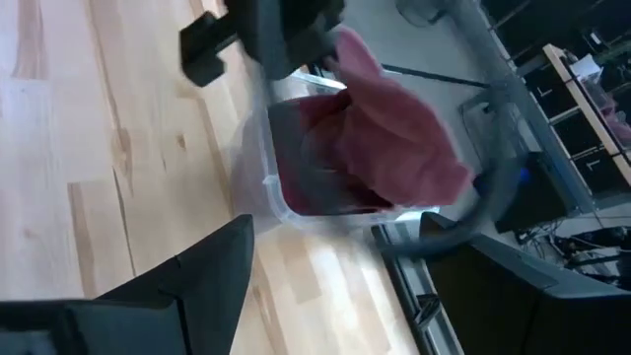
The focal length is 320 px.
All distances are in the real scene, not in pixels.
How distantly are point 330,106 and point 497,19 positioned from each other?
4633 millimetres

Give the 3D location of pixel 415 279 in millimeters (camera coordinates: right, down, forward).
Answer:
(172, 173, 535)

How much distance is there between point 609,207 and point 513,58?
94.38 inches

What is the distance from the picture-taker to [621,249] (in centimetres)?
251.7

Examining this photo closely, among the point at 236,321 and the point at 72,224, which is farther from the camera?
the point at 72,224

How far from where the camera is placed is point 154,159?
0.392 metres

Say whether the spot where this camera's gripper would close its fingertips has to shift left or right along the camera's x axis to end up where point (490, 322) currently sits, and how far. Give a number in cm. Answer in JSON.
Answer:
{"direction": "right", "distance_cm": 3.0}

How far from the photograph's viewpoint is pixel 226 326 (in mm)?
79

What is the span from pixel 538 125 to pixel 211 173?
2777 mm

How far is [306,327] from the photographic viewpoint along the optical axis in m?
0.412

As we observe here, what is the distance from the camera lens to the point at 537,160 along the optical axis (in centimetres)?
217.0

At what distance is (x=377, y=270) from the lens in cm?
51.7

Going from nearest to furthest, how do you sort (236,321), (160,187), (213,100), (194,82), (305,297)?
(236,321) < (194,82) < (160,187) < (305,297) < (213,100)

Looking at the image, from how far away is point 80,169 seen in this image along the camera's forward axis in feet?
1.127

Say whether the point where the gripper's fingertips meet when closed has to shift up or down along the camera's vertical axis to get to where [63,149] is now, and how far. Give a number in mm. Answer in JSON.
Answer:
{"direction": "up", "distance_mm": 47}

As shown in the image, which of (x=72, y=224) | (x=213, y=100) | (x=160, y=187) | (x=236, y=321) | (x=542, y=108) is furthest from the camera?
(x=542, y=108)

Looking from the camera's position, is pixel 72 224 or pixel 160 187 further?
pixel 160 187

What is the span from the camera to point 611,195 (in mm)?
2202

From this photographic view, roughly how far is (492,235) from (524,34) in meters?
2.800

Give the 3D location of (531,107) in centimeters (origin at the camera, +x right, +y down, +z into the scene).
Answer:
(170.8, -53.0, 247.3)

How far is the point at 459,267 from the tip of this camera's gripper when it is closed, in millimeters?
38

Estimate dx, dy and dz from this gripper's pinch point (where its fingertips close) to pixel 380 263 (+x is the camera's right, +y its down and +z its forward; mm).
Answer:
(101, 126, 419)

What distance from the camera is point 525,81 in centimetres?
250.4

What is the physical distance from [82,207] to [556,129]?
9.692 ft

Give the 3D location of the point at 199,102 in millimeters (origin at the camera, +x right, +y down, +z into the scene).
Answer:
(-163, -107, 461)

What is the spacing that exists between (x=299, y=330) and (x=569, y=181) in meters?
2.586

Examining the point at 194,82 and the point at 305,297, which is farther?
the point at 305,297
